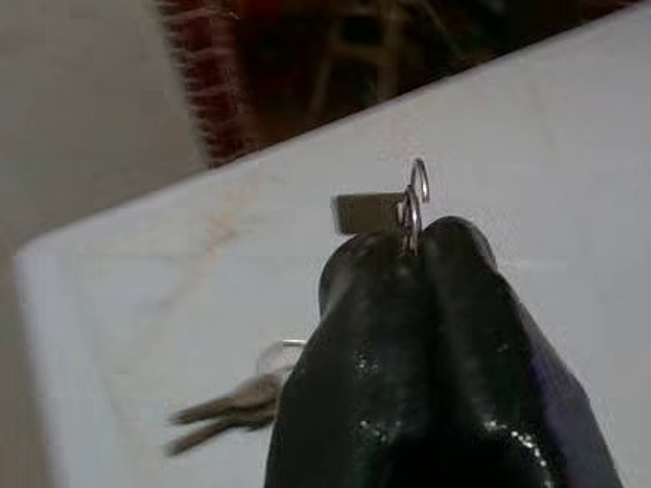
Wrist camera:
(1) Depth estimate for point (90, 110), please. Give it in centimeters. Digits only.
Solution: 82.4
(2) Along the viewing direction, how far away is point (95, 176) (centimeters)? Digits only.
Solution: 84.4
(3) Give me the depth of point (497, 292). Give it in centimeters. Digits only.
Solution: 7.2
(4) which of point (437, 340) and point (27, 296) does the camera see from farther away
Solution: point (27, 296)
